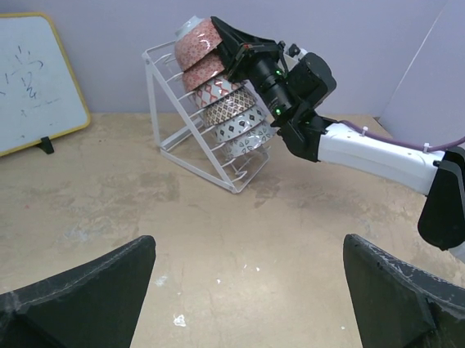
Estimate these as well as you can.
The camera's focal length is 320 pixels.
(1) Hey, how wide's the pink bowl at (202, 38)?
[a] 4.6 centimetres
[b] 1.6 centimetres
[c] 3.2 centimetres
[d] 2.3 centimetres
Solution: [a]
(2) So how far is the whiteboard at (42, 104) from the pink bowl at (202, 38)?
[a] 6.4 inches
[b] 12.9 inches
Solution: [b]
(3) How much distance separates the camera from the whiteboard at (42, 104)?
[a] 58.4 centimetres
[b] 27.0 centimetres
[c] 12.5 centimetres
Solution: [a]
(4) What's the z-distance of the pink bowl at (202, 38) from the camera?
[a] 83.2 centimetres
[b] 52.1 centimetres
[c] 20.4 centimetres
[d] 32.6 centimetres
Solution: [b]
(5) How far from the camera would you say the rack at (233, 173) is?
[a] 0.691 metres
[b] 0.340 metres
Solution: [a]
